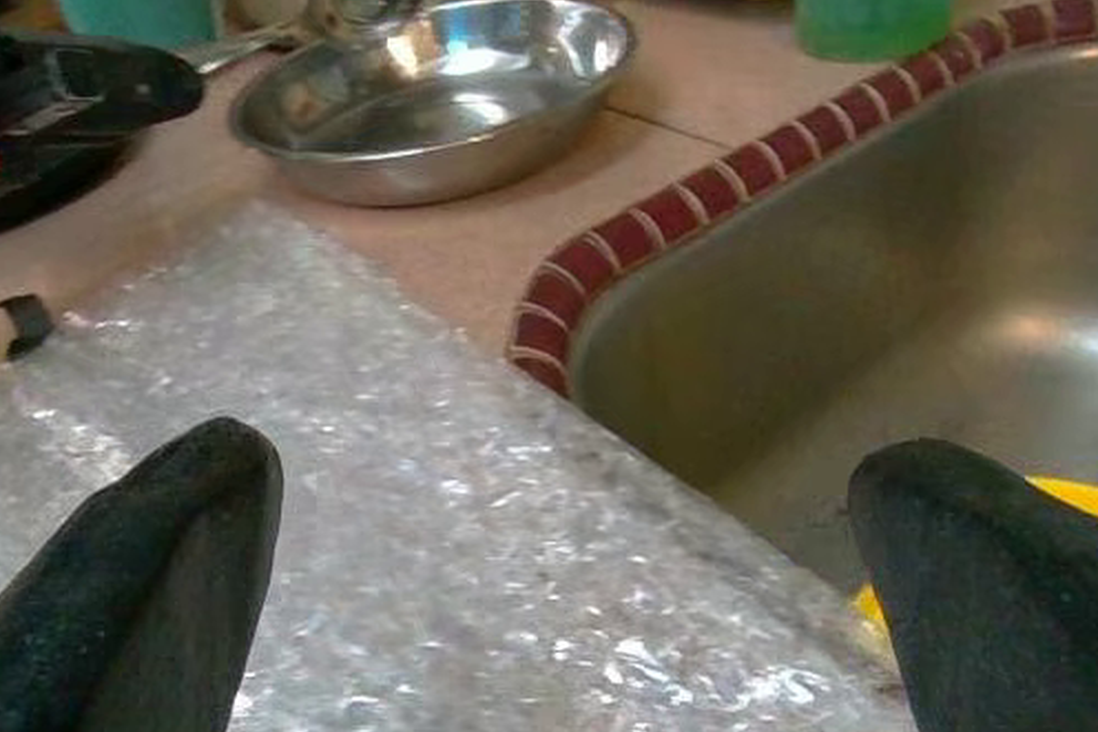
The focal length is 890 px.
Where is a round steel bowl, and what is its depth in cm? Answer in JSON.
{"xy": [446, 109], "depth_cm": 37.0}
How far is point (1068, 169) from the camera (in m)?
0.367
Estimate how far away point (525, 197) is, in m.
0.312
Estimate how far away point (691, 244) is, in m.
0.297
